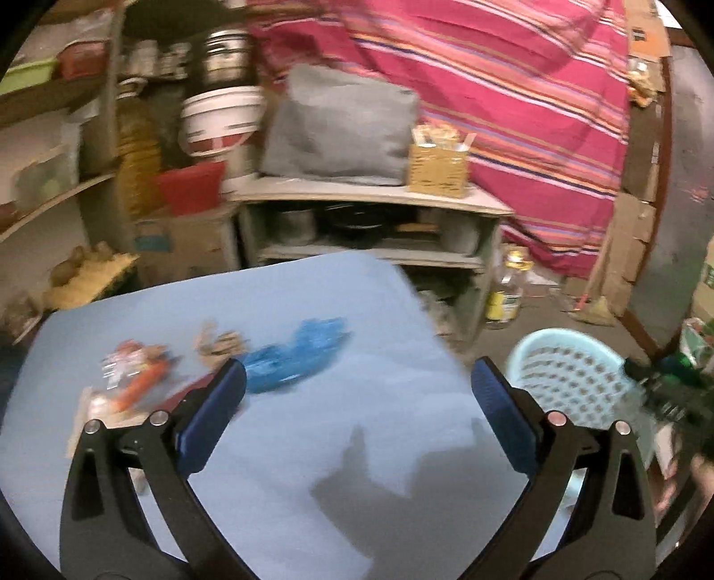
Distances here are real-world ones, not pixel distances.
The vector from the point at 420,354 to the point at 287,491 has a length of 205 mm.
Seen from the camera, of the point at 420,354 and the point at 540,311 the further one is the point at 540,311.
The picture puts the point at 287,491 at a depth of 171 mm.
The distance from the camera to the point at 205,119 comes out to 684 mm.
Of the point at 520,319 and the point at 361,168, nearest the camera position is the point at 361,168.
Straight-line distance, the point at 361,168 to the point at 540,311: 1119 mm.
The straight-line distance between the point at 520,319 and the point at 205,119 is 1504 mm.
